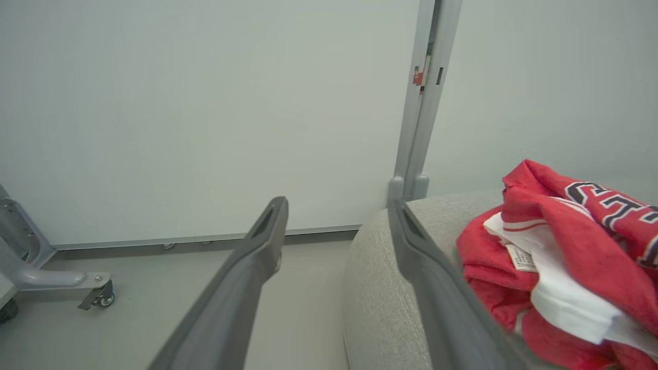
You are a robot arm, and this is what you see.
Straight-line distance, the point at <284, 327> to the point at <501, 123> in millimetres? 700 millimetres
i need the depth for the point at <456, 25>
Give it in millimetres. 486 millimetres
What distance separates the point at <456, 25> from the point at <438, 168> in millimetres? 322 millimetres
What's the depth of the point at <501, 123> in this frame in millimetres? 603 millimetres
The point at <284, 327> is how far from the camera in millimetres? 554 millimetres
